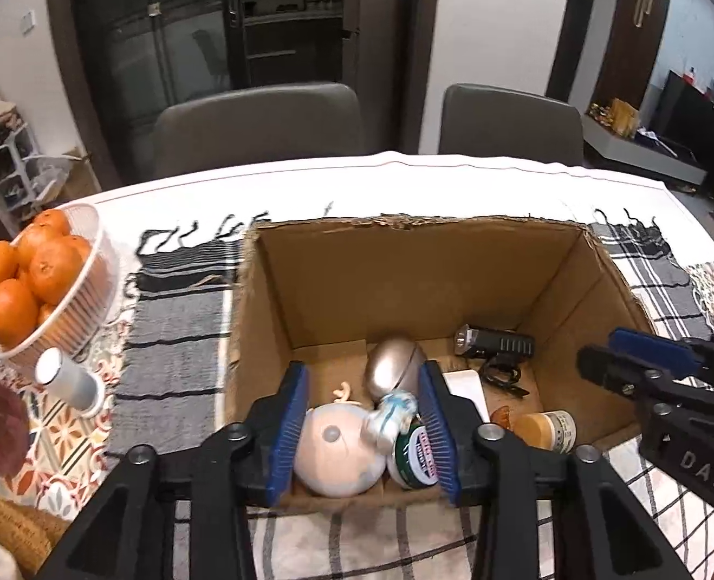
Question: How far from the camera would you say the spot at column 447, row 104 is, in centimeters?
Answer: 53.6 centimeters

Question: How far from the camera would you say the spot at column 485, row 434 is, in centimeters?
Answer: 7.7 centimeters

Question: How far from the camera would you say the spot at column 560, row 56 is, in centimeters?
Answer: 200.4 centimeters

